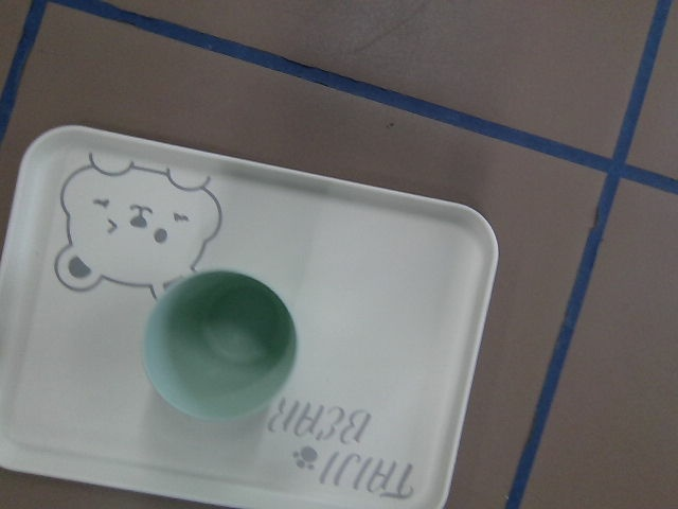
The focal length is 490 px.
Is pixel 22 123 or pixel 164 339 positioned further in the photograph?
pixel 22 123

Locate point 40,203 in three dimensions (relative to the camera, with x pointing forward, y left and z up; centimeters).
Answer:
(31.1, 19.0, 3.2)

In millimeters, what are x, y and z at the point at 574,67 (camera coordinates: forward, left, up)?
(335, -160, 127)

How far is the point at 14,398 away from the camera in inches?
12.23

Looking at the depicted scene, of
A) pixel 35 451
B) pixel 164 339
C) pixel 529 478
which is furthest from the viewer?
pixel 529 478

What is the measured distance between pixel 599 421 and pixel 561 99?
22.3 centimetres

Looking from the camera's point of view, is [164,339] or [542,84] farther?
[542,84]

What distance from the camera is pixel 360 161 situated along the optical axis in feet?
1.071

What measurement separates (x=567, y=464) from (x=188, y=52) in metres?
0.377

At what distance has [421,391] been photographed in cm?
33.0

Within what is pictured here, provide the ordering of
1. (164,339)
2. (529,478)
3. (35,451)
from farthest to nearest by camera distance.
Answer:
(529,478) > (35,451) > (164,339)

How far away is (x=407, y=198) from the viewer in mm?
324

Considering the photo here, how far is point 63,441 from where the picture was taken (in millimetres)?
314

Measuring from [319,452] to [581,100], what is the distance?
297 millimetres

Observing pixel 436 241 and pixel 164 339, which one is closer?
pixel 164 339

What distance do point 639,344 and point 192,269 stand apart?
309 mm

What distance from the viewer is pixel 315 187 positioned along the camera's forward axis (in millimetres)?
324

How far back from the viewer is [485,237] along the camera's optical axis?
1.071ft

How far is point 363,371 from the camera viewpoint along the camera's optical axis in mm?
328

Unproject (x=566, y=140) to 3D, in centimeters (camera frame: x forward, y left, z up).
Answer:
(33.5, -15.5, 7.7)

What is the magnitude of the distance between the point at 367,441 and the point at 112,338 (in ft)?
0.591

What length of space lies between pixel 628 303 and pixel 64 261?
14.91 inches

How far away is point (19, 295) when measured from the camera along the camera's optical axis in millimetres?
309
